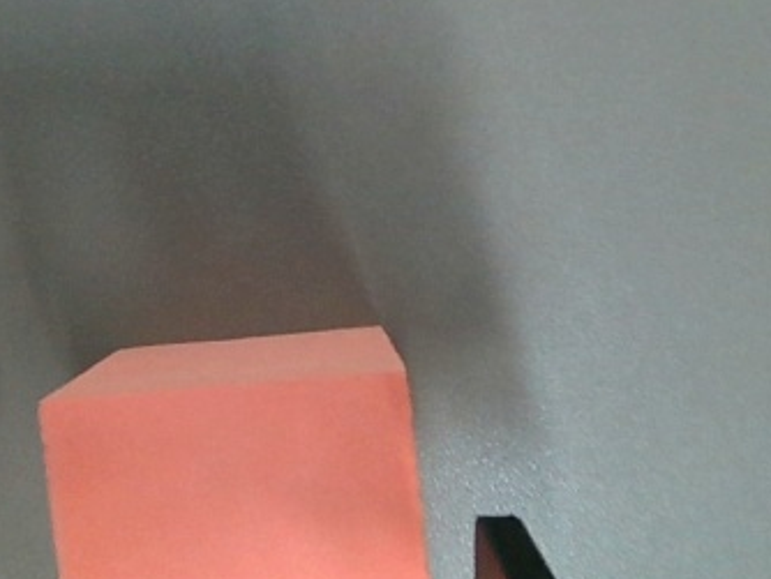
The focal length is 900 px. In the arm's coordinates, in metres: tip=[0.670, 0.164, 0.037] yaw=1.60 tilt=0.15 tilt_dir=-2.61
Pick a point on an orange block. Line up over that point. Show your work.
Orange block: pixel (243, 534)
Going straight down, the gripper lands at: (214, 533)
Gap right in the picture ≈ 0.007 m
Gap up in the picture ≈ 0.007 m
Picture right, in the arm's axes = (cos(yaw), sin(yaw)) = (cos(1.60), sin(1.60)) = (-0.029, 1.000)
Picture up, in the arm's axes = (-sin(yaw), cos(yaw)) = (-1.000, -0.029)
Move = gap right × picture right + gap up × picture up = 0.007 × (-0.029, 1.000) + 0.007 × (-1.000, -0.029) = (-0.007, 0.007) m
New position = tip + move = (0.670, 0.164) + (-0.007, 0.007) = (0.663, 0.171) m
Distance to move = √((-0.007)² + 0.007²) = 0.010 m
Lined up before moving (within 0.02 m)? 0.010 < 0.02, so yes
